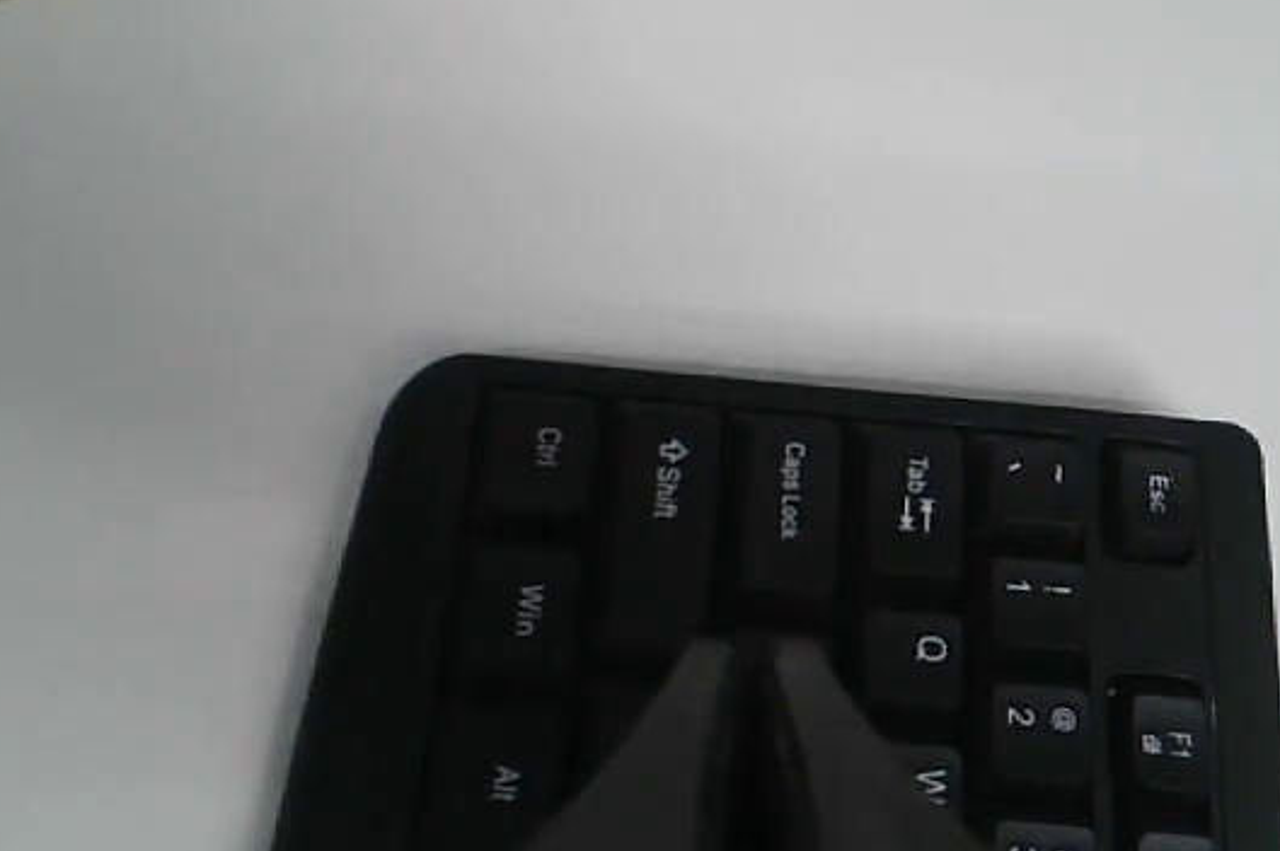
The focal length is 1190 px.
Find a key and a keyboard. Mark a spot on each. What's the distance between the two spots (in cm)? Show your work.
Key: at (664, 520), depth ~ 17.7 cm
Keyboard: at (1034, 586), depth ~ 17.9 cm
Difference across the image ~ 5.6 cm
Depth difference = 17.9 - 17.7 = 0.2 cm
Straight-line distance = sqrt(difference across the image**2 + depth difference**2) = sqrt(5.6**2 + 0.2**2) = 5.6 cm
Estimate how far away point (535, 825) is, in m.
0.163
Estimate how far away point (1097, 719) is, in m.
0.177
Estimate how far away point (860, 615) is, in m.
0.177
